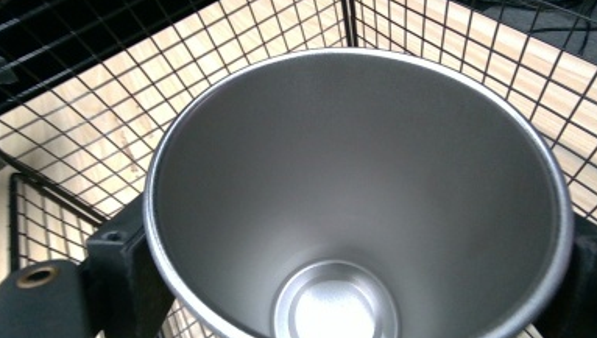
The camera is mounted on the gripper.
> What is the distance between the camera and the spot at pixel column 169, row 176?
A) 8 cm
B) 5 cm
A
> how far away is the spot at pixel column 169, row 176 from the spot at pixel column 596, row 190
A) 63 cm
B) 24 cm
C) 102 cm
D) 39 cm
B
> Work out whether the spot at pixel column 39, row 100 or the spot at pixel column 363, row 282 is the more distant one.
A) the spot at pixel column 39, row 100
B) the spot at pixel column 363, row 282
A
> In this image, which is closer: the spot at pixel column 596, row 190 or the spot at pixel column 430, row 282?
A) the spot at pixel column 596, row 190
B) the spot at pixel column 430, row 282
B
> i need the depth for the spot at pixel column 300, row 237
A) 2 cm
B) 14 cm
C) 4 cm
D) 8 cm
B
